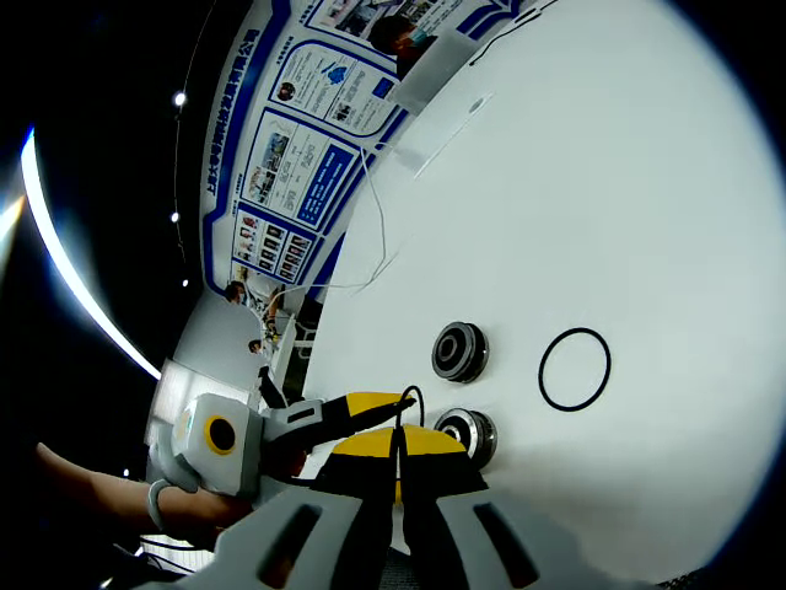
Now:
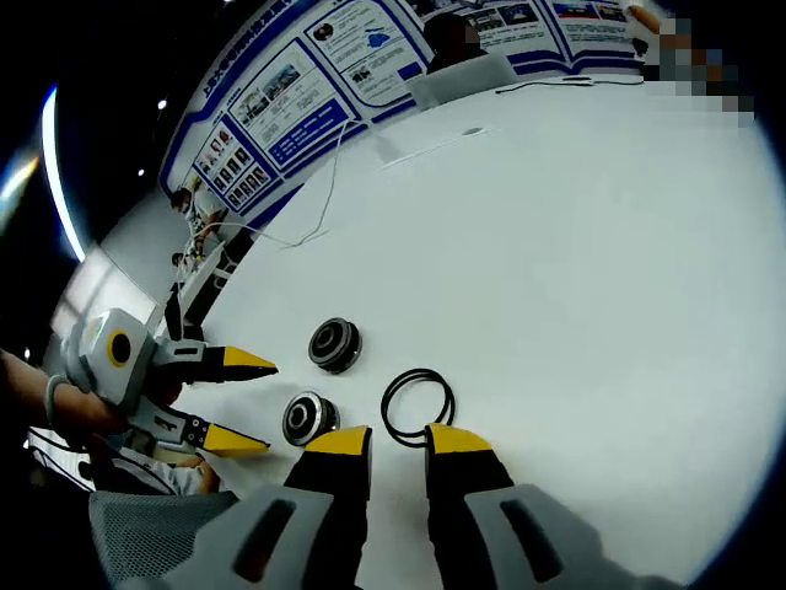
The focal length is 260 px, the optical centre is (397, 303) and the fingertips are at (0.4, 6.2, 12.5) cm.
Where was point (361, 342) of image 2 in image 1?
[486, 339]
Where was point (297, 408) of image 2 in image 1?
[447, 431]
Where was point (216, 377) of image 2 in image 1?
[344, 432]
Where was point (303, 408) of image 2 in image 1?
[453, 428]
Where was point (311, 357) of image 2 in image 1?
[439, 373]
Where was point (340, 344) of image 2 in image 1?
[467, 349]
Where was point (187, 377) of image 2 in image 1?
[308, 444]
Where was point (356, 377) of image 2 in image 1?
[497, 375]
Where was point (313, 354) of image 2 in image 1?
[441, 370]
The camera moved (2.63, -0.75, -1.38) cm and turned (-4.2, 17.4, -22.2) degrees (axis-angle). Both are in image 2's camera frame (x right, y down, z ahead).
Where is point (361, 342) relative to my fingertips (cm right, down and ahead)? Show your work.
In image 1: (486, 339)
Lens distortion: too large to triangulate
Depth: about 20.1 cm
Right of the camera = (x - centre x) * depth / focal length = (361 - 397) * 20.1 / 260 = -2.8 cm
Down from the camera = (y - centre y) * depth / focal length = (342 - 303) * 20.1 / 260 = 3.0 cm
Offset = (right, down, depth) - fingertips = (-2.8, 3.0, 20.1) - (0.4, 6.2, 12.5) = (-3.2, -3.2, 7.6) cm
If I closed now, would that point be between the fingertips? no
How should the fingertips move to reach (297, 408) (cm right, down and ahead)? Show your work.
In image 1: (447, 431)
Lens distortion: too large to triangulate
Depth: about 16.3 cm
Right of the camera: about -7.0 cm
Down from the camera: about 7.4 cm
Offset = (right, down, depth) - fingertips = (-7.0, 7.4, 16.3) - (0.4, 6.2, 12.5) = (-7.4, 1.2, 3.8) cm
If I closed now, would that point be between the fingertips? no
